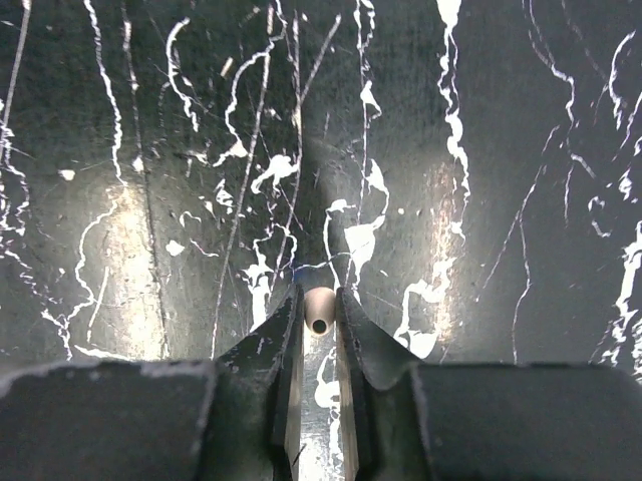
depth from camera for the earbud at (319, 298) 15.6 cm.
